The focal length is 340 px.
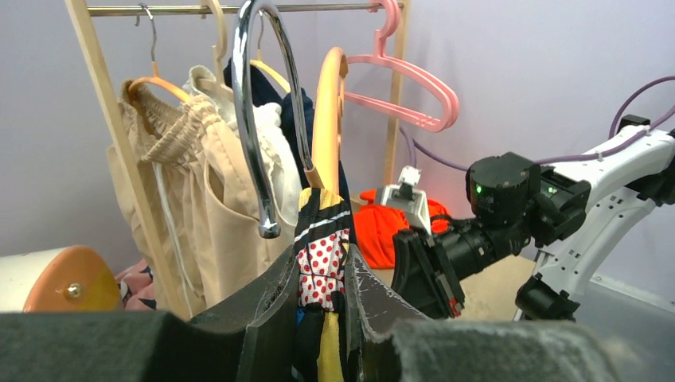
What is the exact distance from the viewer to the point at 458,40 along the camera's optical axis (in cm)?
81.1

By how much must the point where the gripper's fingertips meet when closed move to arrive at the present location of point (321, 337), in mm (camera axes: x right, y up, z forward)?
(1, -18, -46)

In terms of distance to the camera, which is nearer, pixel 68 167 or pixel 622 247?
pixel 68 167

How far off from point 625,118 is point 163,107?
672 millimetres

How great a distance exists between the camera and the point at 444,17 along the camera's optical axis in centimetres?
81.3

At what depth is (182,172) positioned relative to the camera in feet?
1.451

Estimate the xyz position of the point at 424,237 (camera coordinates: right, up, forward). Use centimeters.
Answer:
(8.7, -4.6, 36.5)

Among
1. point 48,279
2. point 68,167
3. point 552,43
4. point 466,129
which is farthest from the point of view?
point 466,129

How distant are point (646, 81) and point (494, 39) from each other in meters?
0.294

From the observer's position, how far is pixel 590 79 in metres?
0.675

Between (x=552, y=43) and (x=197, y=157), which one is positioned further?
(x=552, y=43)

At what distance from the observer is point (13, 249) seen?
1.954 ft

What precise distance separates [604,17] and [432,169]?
19.69 inches

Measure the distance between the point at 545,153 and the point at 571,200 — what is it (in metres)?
0.467

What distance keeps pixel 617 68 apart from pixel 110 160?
91.7 centimetres

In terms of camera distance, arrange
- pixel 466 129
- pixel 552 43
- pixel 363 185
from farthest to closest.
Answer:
pixel 363 185 → pixel 466 129 → pixel 552 43

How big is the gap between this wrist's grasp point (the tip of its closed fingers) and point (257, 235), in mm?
236

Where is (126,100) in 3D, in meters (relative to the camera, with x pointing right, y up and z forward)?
(-0.312, 0.135, 0.490)

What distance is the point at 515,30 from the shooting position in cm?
72.9

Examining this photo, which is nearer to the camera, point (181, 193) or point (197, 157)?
point (197, 157)

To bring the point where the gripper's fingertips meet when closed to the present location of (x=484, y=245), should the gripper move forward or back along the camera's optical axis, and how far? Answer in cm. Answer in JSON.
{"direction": "forward", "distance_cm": 22.8}

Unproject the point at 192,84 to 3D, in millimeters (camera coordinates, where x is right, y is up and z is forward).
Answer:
(-231, 168, 523)

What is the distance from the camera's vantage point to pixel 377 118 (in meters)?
1.010

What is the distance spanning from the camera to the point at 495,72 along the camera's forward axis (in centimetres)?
78.4

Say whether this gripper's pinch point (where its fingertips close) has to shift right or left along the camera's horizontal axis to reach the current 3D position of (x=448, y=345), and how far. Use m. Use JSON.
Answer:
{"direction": "right", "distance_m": 0.018}

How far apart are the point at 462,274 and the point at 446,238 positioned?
4.2 cm

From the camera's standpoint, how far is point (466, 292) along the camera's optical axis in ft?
2.504
